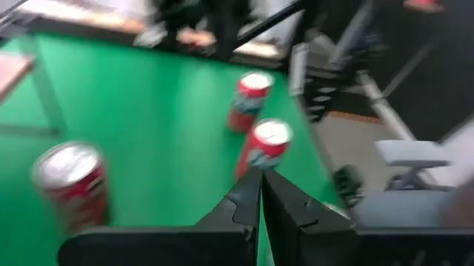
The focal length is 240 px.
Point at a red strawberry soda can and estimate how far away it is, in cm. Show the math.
Pixel: (270, 135)
Endpoints: (244, 143), (279, 160)
Size in the image = sqrt((279 - 244)**2 + (160 - 143)**2) = 39 px
Actual size ~ 6.0 cm
Distance from the camera = focal length * actual size / size in the image = 240 * 6.0 / 39 = 36.9 cm
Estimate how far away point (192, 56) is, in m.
0.70
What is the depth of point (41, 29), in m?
0.59
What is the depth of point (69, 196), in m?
0.24
